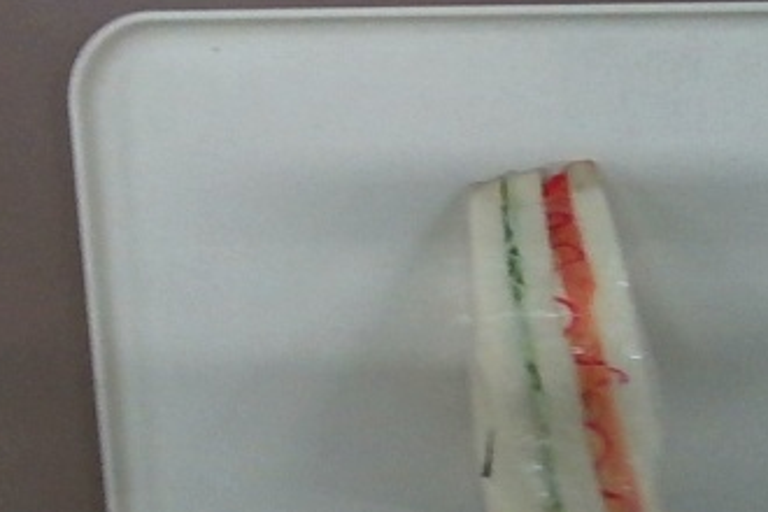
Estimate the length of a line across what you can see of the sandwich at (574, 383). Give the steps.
True span ≈ 6.1 cm
Opposite edges: (470, 395), (650, 375)
Span in pixels = √((650 - 470)² + (395 - 375)²) = 181 px
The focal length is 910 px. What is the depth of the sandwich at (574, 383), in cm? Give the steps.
Distance = focal length · true span / span in pixels = 910 · 6.1 / 181 = 30.7 cm
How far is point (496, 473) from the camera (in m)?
0.301
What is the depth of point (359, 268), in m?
0.356
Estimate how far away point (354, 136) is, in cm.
34.2
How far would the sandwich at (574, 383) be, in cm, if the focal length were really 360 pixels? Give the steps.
Distance = focal length · true span / span in pixels = 360 · 6.1 / 181 = 12.1 cm
